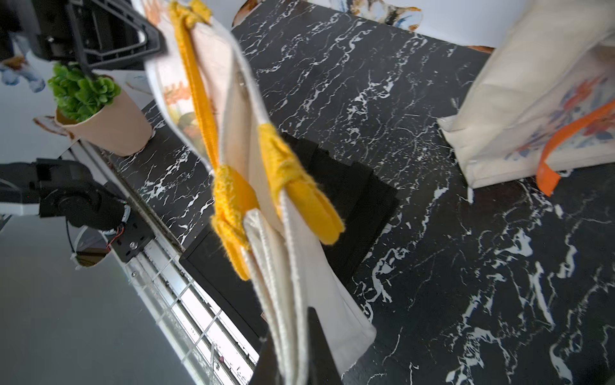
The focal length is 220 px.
depth difference (the point at (366, 123) farther than the point at (514, 267)) - 14.0cm.
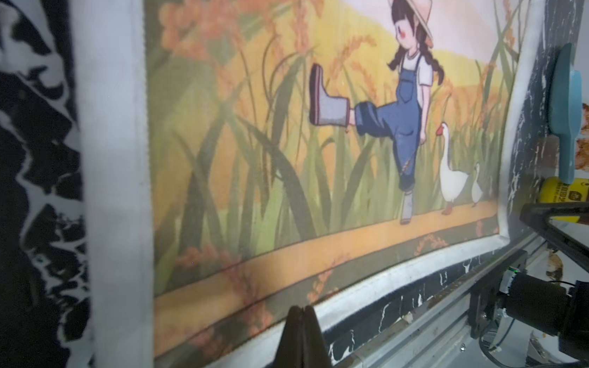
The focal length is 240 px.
depth difference (the point at (407, 8) farther than the point at (175, 234)) - 3.4cm.
